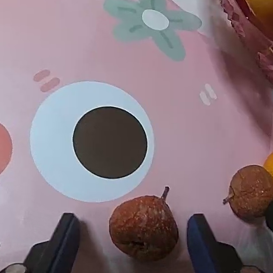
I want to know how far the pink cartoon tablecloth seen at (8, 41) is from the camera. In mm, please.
about 144 mm

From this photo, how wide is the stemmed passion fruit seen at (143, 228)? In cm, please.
about 3 cm

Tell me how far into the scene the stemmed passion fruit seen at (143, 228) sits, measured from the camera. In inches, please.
about 4 in

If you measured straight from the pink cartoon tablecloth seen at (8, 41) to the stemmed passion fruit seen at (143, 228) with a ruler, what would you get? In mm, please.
about 134 mm

